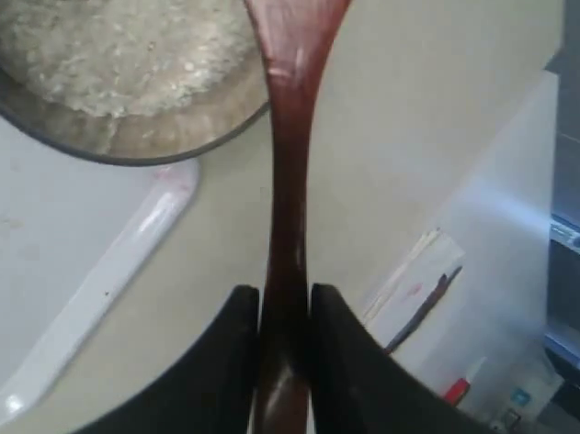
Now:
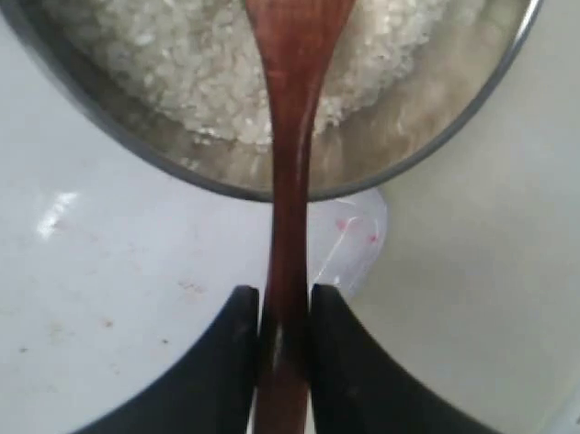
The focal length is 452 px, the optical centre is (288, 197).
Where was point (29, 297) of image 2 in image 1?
out of view
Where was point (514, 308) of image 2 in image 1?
hidden
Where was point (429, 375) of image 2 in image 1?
hidden
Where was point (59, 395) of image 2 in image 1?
out of view
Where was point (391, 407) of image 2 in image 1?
on the gripper
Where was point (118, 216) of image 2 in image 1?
out of view
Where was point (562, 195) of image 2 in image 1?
[333, 172]
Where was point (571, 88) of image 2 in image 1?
[339, 91]
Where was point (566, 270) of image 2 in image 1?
[338, 230]
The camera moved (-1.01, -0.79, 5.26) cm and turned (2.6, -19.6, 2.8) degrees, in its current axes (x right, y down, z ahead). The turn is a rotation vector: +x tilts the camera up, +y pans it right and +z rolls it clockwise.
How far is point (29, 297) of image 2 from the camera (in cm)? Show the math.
Same point in image 1: out of view, so can't triangulate
Estimated depth ~ 15.8 cm
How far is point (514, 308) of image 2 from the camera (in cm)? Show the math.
Same point in image 1: hidden, so can't triangulate
Estimated depth ~ 30.2 cm
